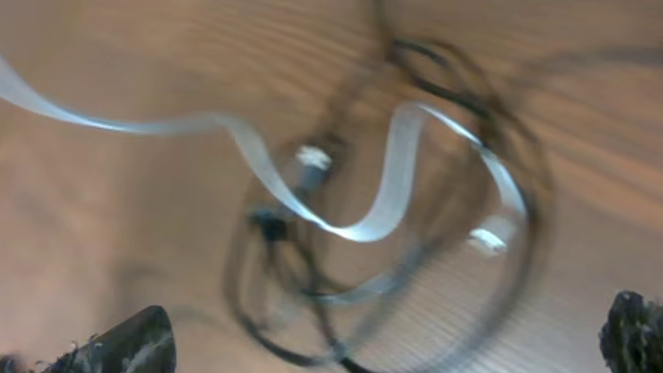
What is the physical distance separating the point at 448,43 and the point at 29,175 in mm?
648

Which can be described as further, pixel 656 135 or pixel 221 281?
pixel 221 281

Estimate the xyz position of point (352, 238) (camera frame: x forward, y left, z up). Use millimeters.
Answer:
(344, -15, -36)

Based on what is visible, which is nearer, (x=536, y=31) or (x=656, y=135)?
(x=656, y=135)

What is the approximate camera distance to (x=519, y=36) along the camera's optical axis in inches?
11.95

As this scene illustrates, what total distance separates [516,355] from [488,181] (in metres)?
0.098

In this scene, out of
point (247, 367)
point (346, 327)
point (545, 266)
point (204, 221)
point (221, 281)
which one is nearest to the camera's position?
point (545, 266)

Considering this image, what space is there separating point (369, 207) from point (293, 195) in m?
0.074

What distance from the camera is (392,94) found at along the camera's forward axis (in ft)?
1.170

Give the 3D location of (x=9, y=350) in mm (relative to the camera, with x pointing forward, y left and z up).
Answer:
(617, 370, -190)

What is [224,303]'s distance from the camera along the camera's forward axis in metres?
0.407

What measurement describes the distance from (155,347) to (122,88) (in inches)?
23.97

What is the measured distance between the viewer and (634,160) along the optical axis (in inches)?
9.50

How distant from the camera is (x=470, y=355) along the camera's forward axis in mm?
269

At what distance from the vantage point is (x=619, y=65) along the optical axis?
25.9cm

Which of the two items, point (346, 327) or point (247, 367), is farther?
point (247, 367)

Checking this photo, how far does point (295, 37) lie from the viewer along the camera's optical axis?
0.448 metres

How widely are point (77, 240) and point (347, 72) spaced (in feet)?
1.280

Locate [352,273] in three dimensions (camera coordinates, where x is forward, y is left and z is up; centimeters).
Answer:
(33.6, -1.5, -5.8)

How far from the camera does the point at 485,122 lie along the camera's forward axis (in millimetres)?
302

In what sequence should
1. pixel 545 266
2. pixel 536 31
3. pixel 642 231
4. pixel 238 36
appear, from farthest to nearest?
pixel 238 36
pixel 536 31
pixel 545 266
pixel 642 231

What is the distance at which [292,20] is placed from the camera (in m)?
0.457

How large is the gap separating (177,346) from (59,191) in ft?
1.133
